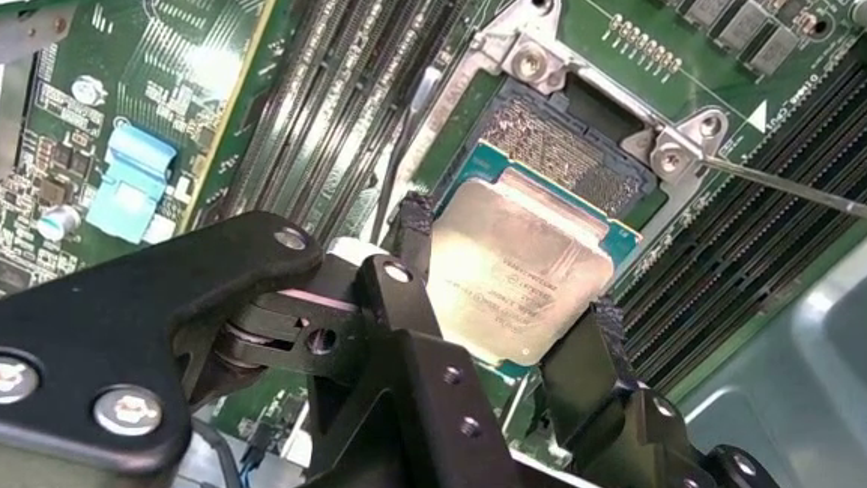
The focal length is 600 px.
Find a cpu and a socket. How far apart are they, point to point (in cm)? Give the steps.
Cpu: at (534, 251), depth: about 13.7 cm
Socket: at (568, 147), depth: about 16.2 cm
Difference across the image: about 3.4 cm
Depth difference = 16.2 - 13.7 = 2.5 cm
Total distance = sqrt(difference across the image^2 + depth difference^2) = sqrt(3.4^2 + 2.5^2) = 4.2 cm
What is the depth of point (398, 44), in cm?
15.0
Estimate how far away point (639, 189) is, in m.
0.168
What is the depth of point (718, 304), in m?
0.190
